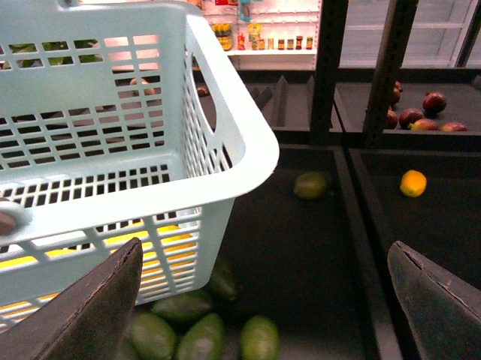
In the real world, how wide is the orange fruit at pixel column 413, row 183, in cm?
It's about 6.0 cm across.
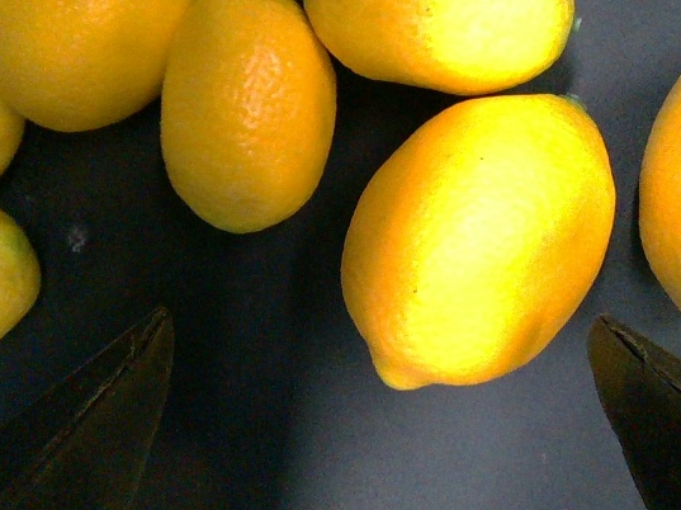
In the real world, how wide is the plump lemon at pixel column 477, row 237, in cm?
It's about 7.0 cm across.
